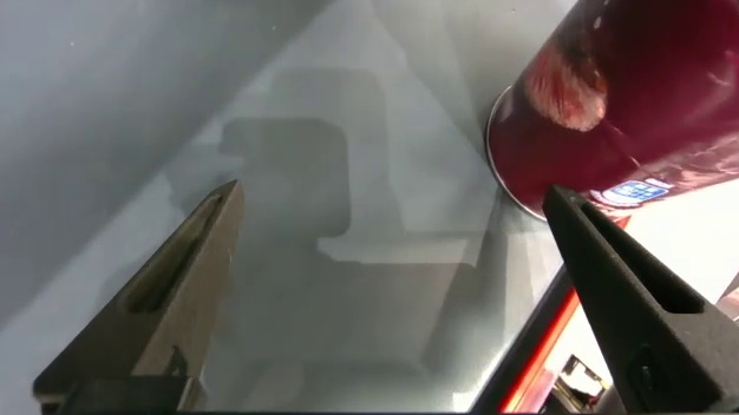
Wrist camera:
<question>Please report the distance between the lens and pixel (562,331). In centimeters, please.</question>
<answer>Roughly 13.8cm.</answer>
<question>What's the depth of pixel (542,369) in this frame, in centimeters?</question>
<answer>Roughly 13.5cm.</answer>
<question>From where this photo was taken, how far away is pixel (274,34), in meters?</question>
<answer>Roughly 0.161m.</answer>
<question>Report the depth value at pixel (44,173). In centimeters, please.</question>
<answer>Roughly 14.1cm.</answer>
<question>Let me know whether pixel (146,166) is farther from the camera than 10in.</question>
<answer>No.</answer>
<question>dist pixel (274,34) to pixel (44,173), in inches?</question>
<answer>Roughly 4.0in.</answer>
